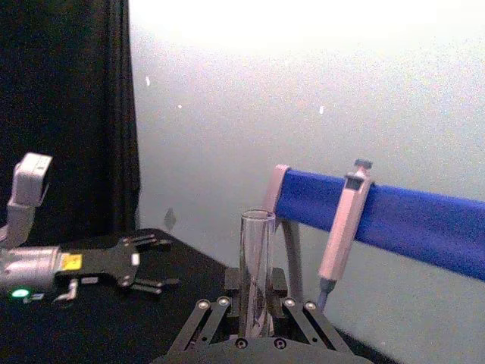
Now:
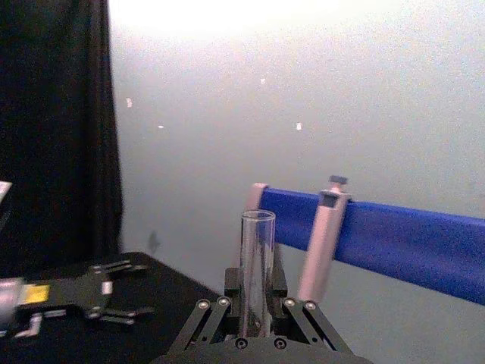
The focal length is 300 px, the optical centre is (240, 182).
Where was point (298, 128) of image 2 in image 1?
[320, 111]
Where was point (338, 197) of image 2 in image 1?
[362, 181]
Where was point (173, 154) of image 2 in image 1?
[192, 134]
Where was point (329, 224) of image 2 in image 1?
[352, 207]
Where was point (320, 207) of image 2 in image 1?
[343, 190]
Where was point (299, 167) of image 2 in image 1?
[319, 150]
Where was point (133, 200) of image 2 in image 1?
[151, 178]
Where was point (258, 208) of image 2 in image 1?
[281, 189]
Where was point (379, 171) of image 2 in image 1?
[399, 156]
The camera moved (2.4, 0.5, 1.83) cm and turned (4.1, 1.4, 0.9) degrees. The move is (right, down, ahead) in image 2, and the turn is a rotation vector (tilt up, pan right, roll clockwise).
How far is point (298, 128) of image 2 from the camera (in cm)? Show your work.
Same point in image 1: (320, 111)
Lens distortion: small
Corrected for the turn = (320, 111) rotated by (-4.1, -1.4, -0.9) degrees = (310, 133)
Shift in x = 310 - 298 = 12 px
Pixels from centre = 310 - 240 = 70 px
Depth = (focal length · move right - pixels from centre · move ahead) / shift = (300 · 2.4 - 70 · 1.83) / 12 = (720 - 128.1) / 12 = 591.9 / 12 = 49.3 cm
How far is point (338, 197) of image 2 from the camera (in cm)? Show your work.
Same point in image 1: (362, 181)
Lens distortion: small
Corrected for the turn = (362, 181) rotated by (-4.1, -1.4, -0.9) degrees = (354, 201)
Shift in x = 354 - 338 = 16 px
Pixels from centre = 354 - 240 = 114 px
Depth = (focal length · move right - pixels from centre · move ahead) / shift = (300 · 2.4 - 114 · 1.83) / 16 = (720 - 208.62) / 16 = 511.38 / 16 = 32.0 cm
